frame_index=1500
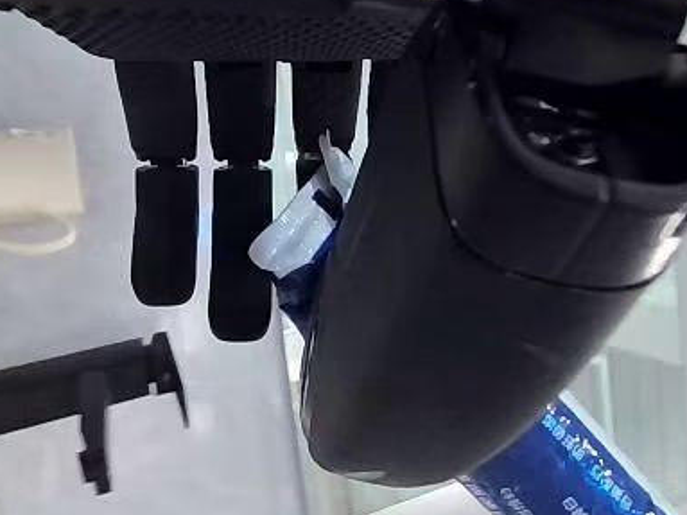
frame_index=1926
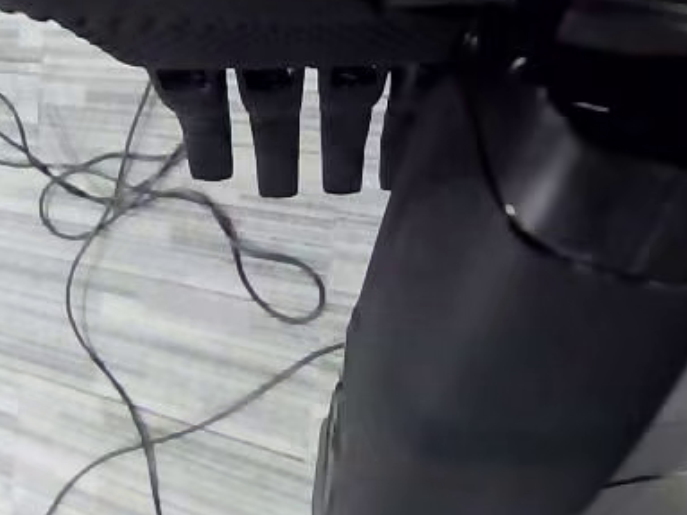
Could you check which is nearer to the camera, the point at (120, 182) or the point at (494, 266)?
point at (494, 266)

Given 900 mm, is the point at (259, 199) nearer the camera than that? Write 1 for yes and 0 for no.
1

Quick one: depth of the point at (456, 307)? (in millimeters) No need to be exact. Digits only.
72

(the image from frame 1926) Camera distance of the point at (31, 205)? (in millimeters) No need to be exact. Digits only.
838

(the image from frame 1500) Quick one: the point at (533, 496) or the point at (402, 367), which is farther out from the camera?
point at (533, 496)

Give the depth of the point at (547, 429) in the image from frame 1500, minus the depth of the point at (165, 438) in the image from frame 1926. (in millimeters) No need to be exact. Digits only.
-683

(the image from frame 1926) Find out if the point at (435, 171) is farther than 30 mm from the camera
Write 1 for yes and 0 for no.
1

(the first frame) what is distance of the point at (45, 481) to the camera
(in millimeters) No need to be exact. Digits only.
545

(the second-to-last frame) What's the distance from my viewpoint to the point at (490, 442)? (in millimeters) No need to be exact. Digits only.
74

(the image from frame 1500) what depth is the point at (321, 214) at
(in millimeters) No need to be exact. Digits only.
115

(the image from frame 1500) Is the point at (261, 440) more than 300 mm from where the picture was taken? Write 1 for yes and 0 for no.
1

